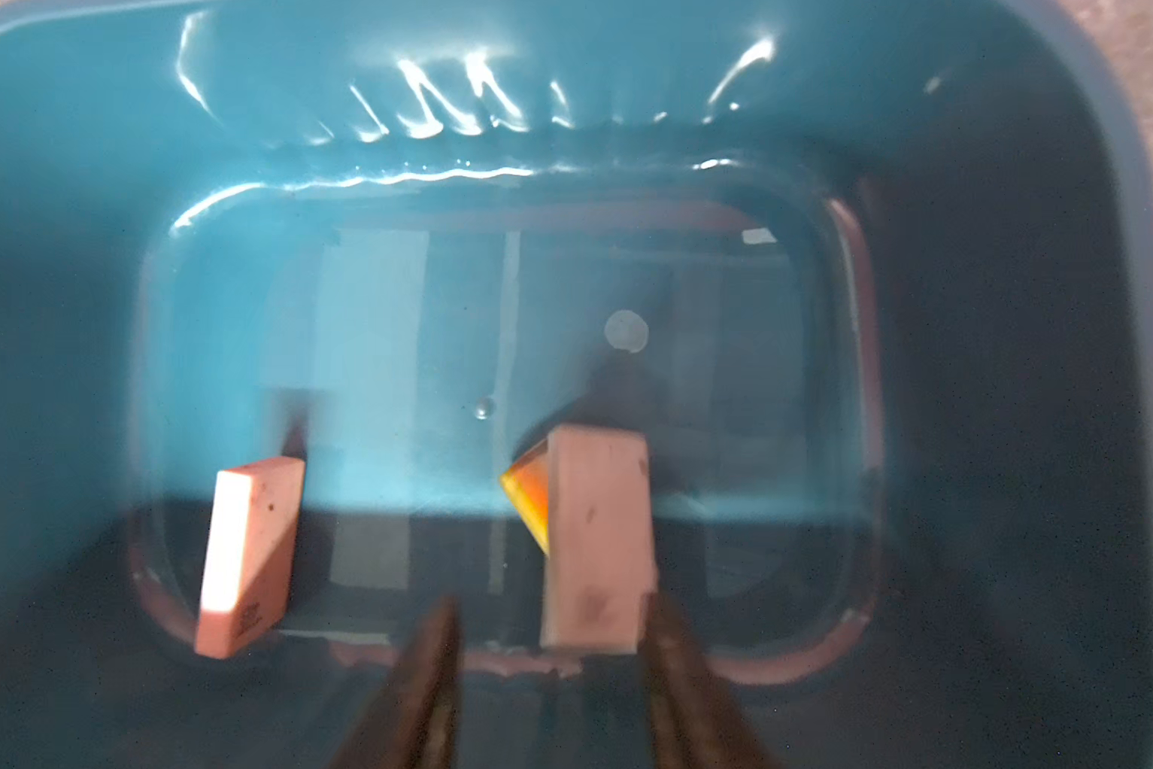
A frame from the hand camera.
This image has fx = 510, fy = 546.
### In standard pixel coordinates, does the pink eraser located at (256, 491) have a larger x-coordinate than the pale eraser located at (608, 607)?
No.

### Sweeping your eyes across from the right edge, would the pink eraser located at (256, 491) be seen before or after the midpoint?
After.

